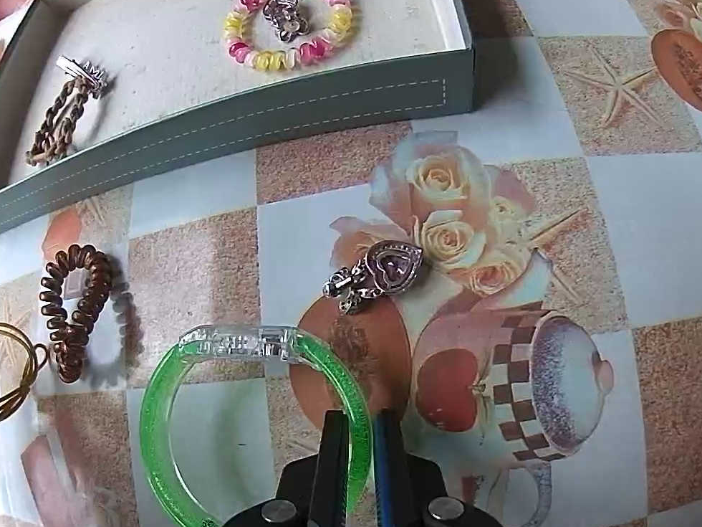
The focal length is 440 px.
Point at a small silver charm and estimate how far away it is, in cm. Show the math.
Location: (390, 266)
Edge pixels: (340, 302), (418, 247)
Span in pixels = sqrt((418 - 340)^2 + (302 - 247)^2) = 95 px
True span ≈ 3.2 cm
Distance from the camera = focal length * true span / span in pixels = 440 * 3.2 / 95 = 14.8 cm
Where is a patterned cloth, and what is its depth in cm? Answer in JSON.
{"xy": [617, 185], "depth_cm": 13.9}
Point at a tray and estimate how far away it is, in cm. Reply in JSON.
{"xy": [143, 10], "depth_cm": 21.0}
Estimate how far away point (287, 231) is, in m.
0.160
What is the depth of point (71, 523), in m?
0.156
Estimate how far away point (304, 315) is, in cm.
15.3
